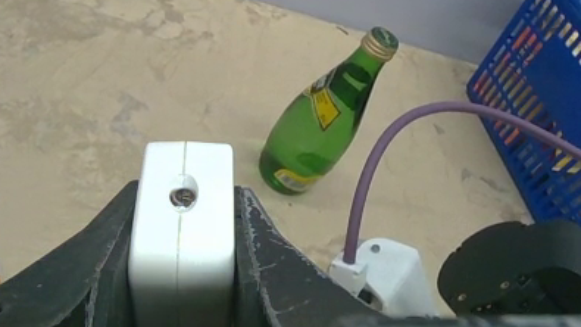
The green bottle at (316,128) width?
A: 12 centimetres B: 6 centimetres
B
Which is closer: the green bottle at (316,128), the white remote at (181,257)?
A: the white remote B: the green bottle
A
